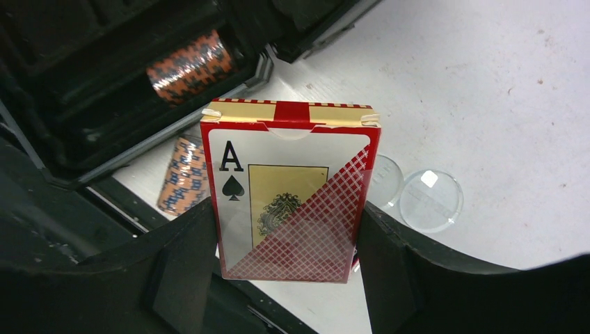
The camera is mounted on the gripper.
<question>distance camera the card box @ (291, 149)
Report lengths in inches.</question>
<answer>Looks like 4.4 inches.</answer>
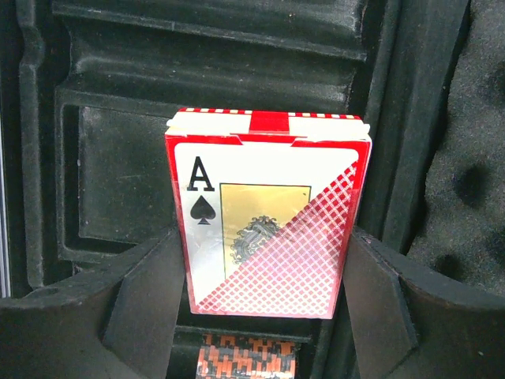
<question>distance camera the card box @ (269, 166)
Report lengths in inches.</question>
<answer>Looks like 4.3 inches.</answer>
